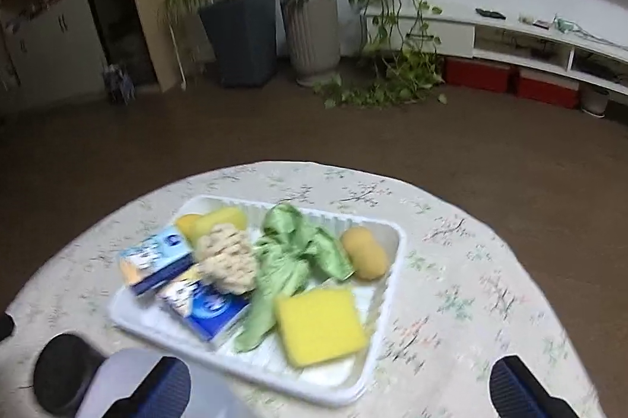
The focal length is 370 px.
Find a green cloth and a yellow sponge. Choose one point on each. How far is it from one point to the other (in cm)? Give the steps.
Green cloth: pixel (293, 249), depth ≈ 34.4 cm
Yellow sponge: pixel (319, 324), depth ≈ 29.5 cm
Offset in the image plane ≈ 6.8 cm
Depth offset = 34.4 − 29.5 = 4.9 cm
Distance = √(offset in the image plane² + depth offset²) = √(6.8² + 4.9²) = 8.4 cm
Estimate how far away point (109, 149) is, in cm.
166.2
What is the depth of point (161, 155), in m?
1.520
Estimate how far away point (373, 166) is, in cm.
128.7
